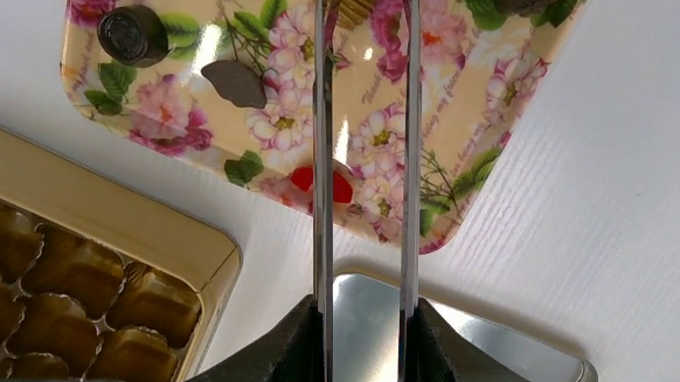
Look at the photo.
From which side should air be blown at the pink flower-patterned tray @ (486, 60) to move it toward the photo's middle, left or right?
right
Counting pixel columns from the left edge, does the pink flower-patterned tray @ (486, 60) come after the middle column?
yes
